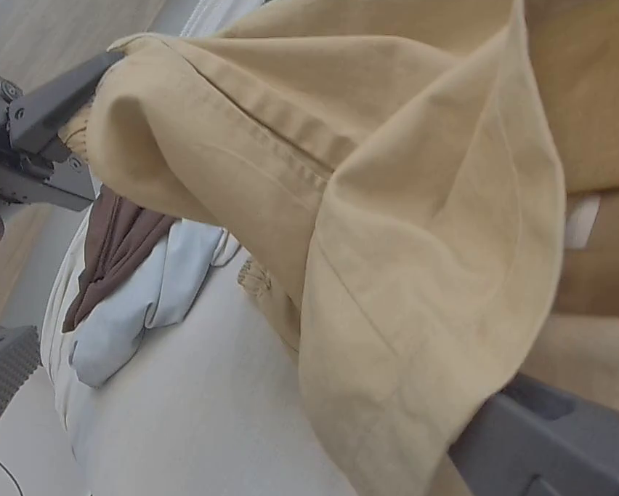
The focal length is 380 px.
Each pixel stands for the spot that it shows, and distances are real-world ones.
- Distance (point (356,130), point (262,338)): 0.159 metres
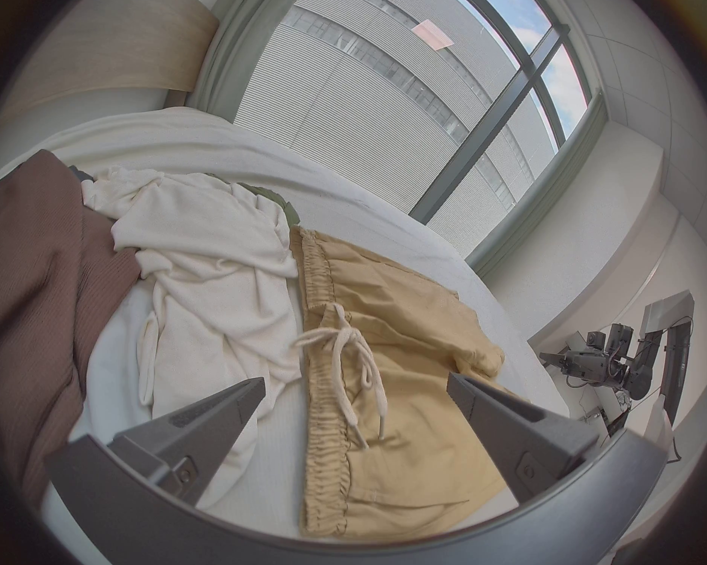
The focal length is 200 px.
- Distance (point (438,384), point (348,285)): 0.157 metres
